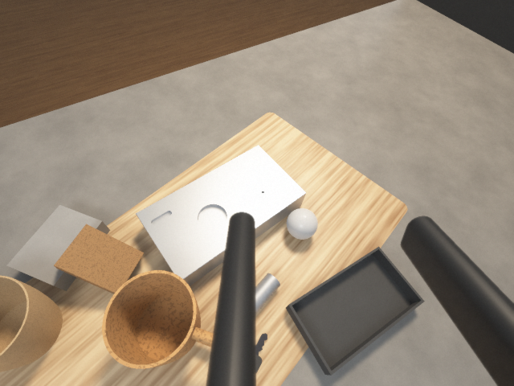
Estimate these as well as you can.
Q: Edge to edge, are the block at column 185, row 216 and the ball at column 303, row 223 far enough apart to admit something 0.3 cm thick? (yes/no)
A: yes
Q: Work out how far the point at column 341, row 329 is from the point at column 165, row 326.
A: 20.1 cm
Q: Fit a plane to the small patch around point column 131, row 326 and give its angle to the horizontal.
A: 86 deg
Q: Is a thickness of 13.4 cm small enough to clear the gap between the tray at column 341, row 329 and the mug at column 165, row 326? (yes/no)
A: no
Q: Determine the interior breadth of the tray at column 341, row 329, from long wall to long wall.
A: 7.2 cm
